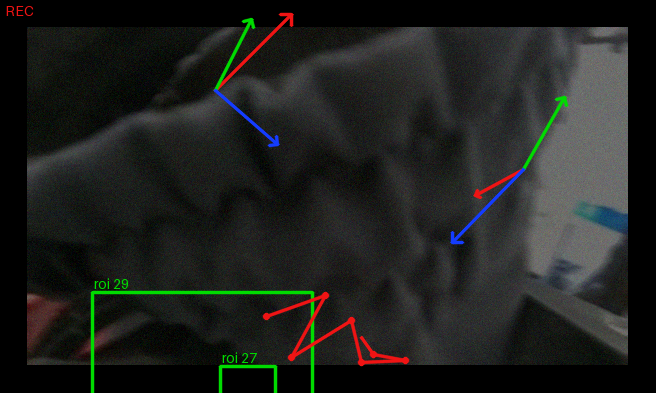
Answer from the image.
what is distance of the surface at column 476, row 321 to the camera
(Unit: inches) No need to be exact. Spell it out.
Three inches
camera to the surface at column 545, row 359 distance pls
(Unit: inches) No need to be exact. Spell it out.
Three inches
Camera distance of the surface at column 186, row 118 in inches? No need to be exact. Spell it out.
Two inches
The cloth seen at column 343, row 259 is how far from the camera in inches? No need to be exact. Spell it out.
Two inches
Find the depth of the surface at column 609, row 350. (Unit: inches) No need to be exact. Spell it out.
Two inches
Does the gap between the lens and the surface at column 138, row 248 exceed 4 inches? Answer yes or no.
No
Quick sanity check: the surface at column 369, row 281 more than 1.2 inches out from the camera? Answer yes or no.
Yes
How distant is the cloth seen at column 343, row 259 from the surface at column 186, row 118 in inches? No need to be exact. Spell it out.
One inch
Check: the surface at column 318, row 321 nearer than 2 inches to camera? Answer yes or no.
No
